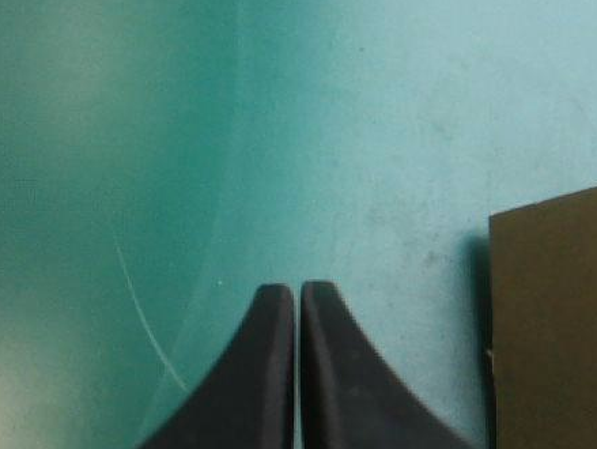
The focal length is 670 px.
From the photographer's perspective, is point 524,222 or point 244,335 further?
point 524,222

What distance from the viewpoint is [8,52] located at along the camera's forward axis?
1.319 ft

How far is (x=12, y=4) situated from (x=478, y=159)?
0.304 m

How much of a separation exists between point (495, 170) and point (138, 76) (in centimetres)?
22.5

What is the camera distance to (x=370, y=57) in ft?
1.385

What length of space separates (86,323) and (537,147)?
0.282m

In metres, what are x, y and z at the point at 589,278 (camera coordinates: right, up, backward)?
(0.125, -0.023, -0.298)

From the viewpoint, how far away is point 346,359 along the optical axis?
91 millimetres

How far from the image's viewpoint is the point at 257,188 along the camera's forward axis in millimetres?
391

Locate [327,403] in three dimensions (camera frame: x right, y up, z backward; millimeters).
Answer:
(3, -21, -82)

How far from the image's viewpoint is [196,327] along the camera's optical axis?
0.367 meters

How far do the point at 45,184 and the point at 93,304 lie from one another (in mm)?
75

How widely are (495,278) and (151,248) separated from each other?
0.614 ft

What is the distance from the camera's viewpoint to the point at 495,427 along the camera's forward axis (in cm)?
36.6

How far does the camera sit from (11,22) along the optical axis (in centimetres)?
40.8

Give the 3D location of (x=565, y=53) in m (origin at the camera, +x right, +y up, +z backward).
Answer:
(0.174, 0.112, -0.435)

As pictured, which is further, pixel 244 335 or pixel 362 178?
pixel 362 178

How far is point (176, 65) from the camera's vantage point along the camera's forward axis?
0.409 metres

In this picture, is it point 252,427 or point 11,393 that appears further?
point 11,393

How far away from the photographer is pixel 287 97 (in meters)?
0.409

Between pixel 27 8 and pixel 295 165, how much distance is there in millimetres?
196
